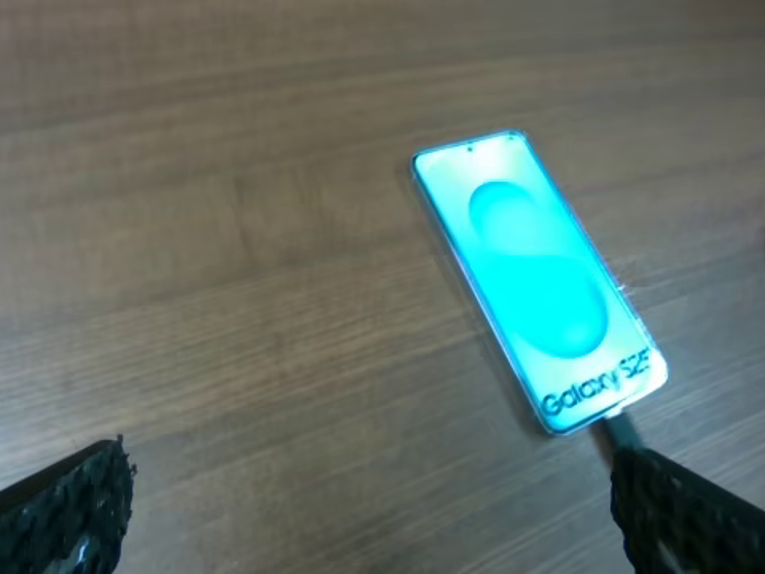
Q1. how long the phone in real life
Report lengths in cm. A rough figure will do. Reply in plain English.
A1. Roughly 15 cm at its longest.

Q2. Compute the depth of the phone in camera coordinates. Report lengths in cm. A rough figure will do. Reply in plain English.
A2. Depth: 23 cm.

